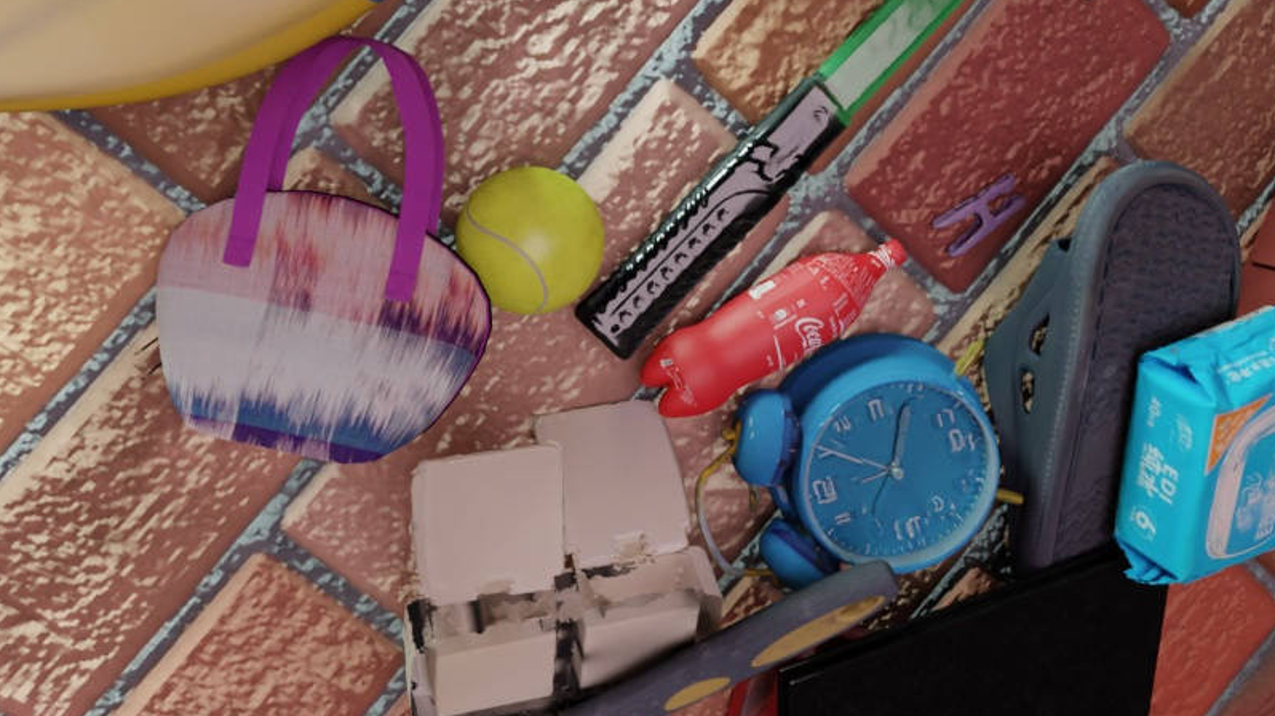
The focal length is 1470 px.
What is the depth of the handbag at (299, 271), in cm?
61.1
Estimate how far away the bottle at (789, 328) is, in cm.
70.4
